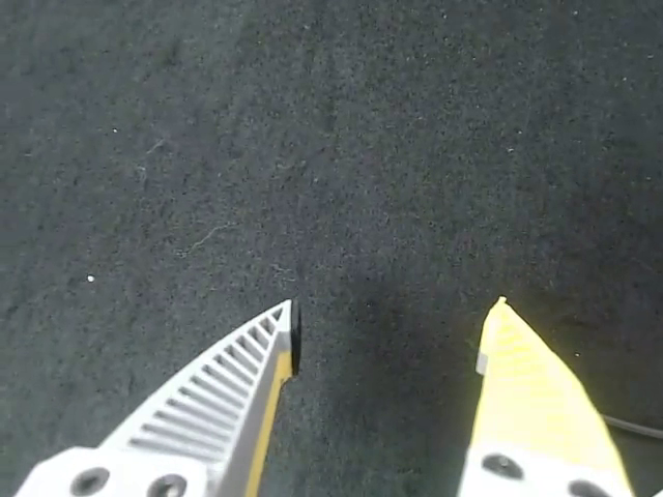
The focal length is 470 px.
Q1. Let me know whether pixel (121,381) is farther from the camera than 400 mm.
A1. no

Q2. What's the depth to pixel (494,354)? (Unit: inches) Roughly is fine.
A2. Roughly 4 in from the viewpoint.

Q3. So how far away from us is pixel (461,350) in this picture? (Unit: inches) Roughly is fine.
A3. About 6 in from the camera.

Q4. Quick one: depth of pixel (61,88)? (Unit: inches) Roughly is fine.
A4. That's 7 in.

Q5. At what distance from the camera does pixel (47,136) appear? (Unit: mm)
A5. That's 181 mm.

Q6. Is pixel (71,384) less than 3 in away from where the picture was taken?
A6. no

